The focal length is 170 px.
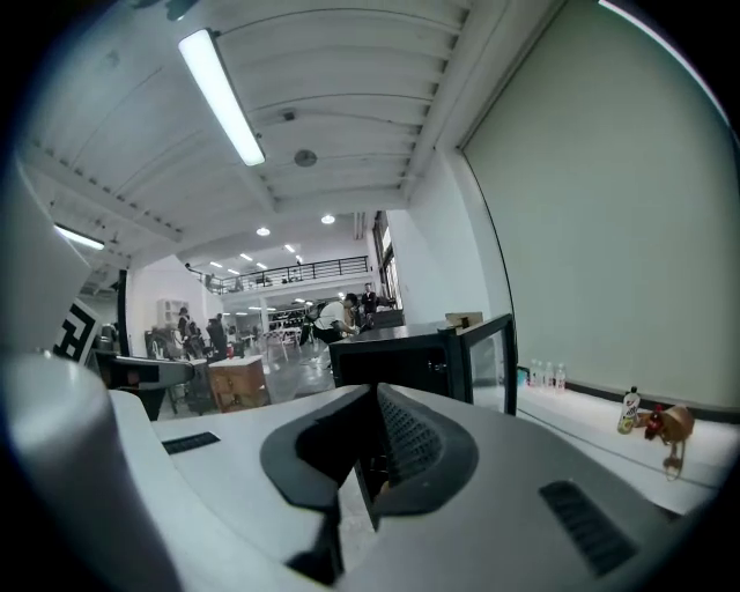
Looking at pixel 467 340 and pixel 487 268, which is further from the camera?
pixel 487 268

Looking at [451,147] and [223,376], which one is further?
[223,376]

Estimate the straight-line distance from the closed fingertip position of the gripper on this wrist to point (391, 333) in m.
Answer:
0.520

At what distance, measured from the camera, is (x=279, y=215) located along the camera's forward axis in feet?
7.678

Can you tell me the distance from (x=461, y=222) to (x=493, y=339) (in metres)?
1.295

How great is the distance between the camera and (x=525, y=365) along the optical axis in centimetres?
116.4

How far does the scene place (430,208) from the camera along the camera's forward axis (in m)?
1.946

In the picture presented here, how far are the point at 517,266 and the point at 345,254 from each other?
11.898 feet

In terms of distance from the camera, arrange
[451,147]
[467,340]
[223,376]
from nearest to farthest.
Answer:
[467,340] < [451,147] < [223,376]

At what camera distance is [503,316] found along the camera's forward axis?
1.809ft

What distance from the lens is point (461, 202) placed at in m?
1.385

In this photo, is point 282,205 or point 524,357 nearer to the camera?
point 524,357

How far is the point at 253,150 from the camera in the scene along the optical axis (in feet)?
3.504

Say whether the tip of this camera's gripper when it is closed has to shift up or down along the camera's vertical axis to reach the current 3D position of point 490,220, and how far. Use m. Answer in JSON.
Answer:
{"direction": "up", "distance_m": 0.756}

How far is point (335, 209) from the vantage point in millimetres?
2460

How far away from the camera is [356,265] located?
13.957ft

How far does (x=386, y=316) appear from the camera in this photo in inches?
105.18

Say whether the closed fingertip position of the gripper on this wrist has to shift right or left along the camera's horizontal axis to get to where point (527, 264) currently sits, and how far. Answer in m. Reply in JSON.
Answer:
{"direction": "right", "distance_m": 1.188}

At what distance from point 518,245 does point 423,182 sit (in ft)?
4.768

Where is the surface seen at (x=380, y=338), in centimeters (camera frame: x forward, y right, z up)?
(54.6, 2.3, -13.0)

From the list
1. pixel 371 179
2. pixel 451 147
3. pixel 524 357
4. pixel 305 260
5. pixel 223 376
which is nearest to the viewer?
pixel 524 357

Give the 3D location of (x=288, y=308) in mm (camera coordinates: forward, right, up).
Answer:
(3989, -2063, -266)

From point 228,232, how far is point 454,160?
3.318 meters

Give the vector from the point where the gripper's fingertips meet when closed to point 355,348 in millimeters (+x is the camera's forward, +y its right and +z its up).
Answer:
(436, -51, -111)

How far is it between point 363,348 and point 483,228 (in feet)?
4.888

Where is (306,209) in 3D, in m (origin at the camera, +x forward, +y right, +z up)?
(2.400, -1.011, 1.323)

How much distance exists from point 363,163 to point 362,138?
0.408 metres
